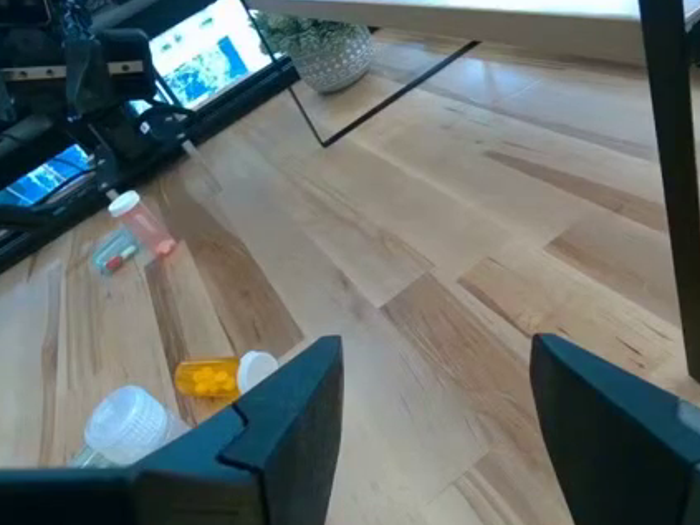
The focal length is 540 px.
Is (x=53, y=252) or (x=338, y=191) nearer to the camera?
(x=338, y=191)

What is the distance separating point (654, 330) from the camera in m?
0.223

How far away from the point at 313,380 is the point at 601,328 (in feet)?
0.638

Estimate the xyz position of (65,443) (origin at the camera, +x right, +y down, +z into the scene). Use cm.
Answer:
(-18.4, 11.7, 36.1)

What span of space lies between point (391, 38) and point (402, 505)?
586mm

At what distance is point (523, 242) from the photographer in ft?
0.980

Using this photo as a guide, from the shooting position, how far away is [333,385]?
0.091 meters

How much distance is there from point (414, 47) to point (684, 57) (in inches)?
20.90

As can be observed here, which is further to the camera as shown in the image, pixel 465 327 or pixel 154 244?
pixel 154 244

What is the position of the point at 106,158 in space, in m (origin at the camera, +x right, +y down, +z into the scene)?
(-0.303, -0.130, 0.694)

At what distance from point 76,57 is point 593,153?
0.435 metres

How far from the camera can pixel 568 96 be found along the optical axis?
38.5cm

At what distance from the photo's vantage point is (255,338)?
0.347 metres

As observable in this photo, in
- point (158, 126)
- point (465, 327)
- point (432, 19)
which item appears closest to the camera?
point (432, 19)

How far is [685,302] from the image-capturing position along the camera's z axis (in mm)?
170

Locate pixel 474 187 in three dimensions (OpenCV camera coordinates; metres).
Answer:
(0.084, -0.050, 0.356)

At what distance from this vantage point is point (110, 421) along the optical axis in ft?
0.946

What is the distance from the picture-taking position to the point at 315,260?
15.05 inches

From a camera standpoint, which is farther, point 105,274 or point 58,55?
point 105,274

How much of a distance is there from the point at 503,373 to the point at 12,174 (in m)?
0.983

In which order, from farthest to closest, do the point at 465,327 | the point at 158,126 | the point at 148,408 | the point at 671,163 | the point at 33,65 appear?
the point at 158,126
the point at 33,65
the point at 148,408
the point at 465,327
the point at 671,163

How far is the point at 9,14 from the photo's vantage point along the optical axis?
46.0 centimetres

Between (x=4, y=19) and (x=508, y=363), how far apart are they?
484 mm
